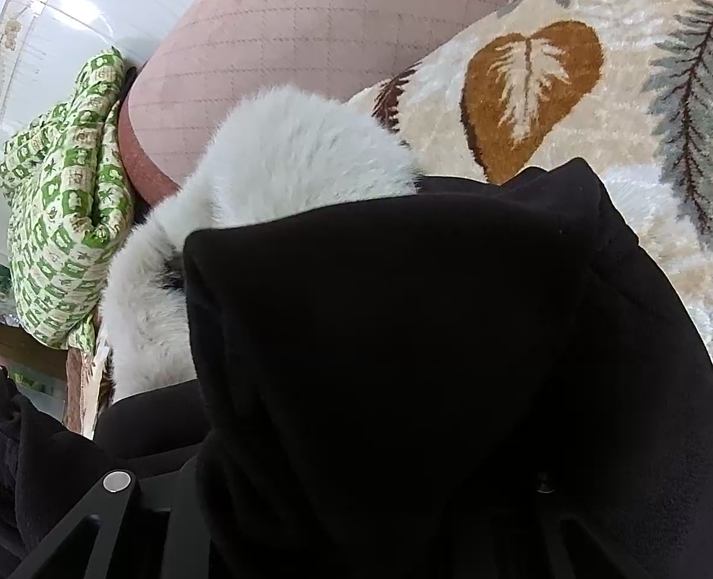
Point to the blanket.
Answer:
[665, 115]

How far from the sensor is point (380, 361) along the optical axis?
0.217 ft

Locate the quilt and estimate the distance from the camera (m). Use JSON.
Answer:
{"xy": [63, 210], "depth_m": 0.350}

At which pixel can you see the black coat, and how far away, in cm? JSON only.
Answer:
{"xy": [427, 354], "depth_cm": 6.7}

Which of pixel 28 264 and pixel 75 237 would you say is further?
pixel 28 264

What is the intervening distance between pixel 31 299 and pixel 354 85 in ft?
2.17

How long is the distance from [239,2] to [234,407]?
409 mm

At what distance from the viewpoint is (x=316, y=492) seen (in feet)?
0.20

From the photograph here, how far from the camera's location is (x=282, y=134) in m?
0.20

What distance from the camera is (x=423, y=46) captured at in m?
0.31

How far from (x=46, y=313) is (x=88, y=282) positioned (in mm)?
177

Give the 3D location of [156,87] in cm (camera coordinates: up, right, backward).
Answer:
(25.7, -24.7, -36.0)

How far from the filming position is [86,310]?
0.54m

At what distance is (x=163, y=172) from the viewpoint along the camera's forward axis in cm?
41.4

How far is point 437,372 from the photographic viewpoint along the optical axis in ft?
0.22

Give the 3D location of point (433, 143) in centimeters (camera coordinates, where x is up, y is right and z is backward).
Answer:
(10.1, 5.4, -23.6)

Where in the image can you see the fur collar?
(277, 157)

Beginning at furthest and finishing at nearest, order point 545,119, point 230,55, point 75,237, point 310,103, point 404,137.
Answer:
point 75,237
point 230,55
point 404,137
point 310,103
point 545,119

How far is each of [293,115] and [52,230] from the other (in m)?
0.40

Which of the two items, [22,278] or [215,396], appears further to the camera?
[22,278]

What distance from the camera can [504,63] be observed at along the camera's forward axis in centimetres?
21.7
